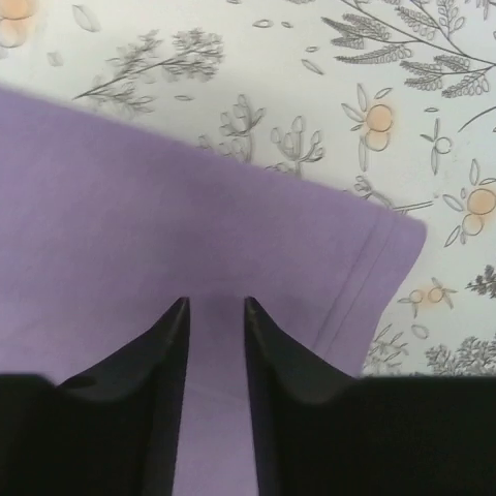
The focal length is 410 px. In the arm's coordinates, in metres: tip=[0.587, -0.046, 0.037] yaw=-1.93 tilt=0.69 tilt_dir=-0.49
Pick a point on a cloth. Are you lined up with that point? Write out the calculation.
Cloth: pixel (52, 226)
Spot straight below the gripper: (211, 291)
Offset right in the picture: about -0.061 m
Offset up in the picture: about 0.028 m
Picture right, in the arm's axes = (cos(yaw), sin(yaw)) = (cos(-1.93), sin(-1.93)) = (-0.352, -0.936)
Picture up, in the arm's axes = (-sin(yaw), cos(yaw)) = (0.936, -0.352)
Move = offset right * picture right + offset up * picture up = -0.061 * (-0.352, -0.936) + 0.028 * (0.936, -0.352) = (0.048, 0.047) m
New position = tip + move = (0.587, -0.046) + (0.048, 0.047) = (0.635, 0.001) m
Length of the move = sqrt(0.048^2 + 0.047^2) = 0.067 m
Lined up (within 0.02 m)? 0.067 >= 0.02, so no
